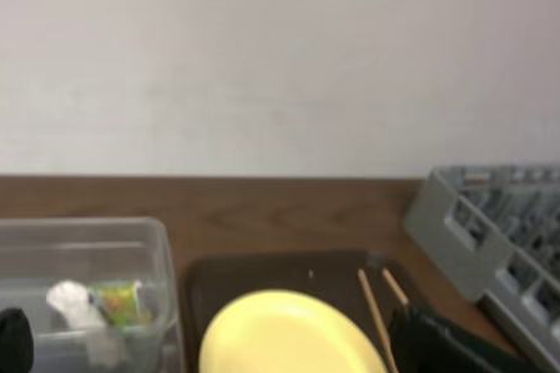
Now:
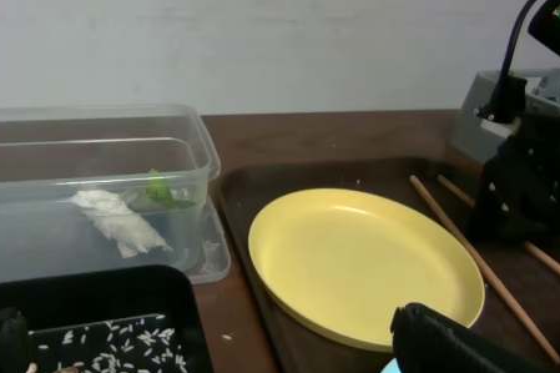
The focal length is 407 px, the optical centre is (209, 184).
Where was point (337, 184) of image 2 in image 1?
[290, 276]
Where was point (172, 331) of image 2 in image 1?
out of view
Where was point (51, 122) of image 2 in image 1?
[33, 230]
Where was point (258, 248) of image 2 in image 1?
[209, 356]
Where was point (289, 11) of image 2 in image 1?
[268, 93]
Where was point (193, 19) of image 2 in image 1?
[176, 96]
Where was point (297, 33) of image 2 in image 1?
[274, 111]
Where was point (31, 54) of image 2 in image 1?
[19, 120]
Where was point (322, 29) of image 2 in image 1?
[298, 109]
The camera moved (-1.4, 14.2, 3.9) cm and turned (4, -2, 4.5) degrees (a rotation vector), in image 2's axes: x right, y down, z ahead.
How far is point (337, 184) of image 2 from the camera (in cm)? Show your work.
Match in image 1: (290, 276)
Lens distortion: small
Without the rotation = (290, 276) rotated by (-4, 2, -4.5) degrees = (315, 300)
Shift in y = 300 − 184 = 116 px
Pixels from centre = 300 − 184 = 116 px
Depth = (focal length × move down − pixels from centre × move ahead) ÷ shift = (407 × 14.2 − 116 × 3.9) ÷ 116 = (5779.4 − 452.4) ÷ 116 = 5327 ÷ 116 = 45.9 cm
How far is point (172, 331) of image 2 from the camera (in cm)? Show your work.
Match in image 1: out of view, so can't triangulate
Estimated depth ≈ 28.3 cm
